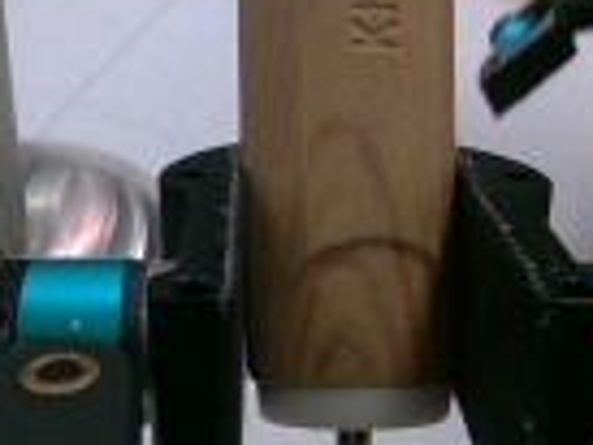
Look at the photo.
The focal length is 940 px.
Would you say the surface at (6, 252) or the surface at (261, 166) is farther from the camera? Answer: The surface at (6, 252).
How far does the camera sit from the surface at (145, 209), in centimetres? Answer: 38.1 cm.
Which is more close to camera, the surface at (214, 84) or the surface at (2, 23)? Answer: The surface at (2, 23).
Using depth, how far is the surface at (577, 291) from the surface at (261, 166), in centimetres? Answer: 3.1 cm.
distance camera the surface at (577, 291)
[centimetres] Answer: 6.8 cm.
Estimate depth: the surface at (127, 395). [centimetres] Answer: 6.4 cm.
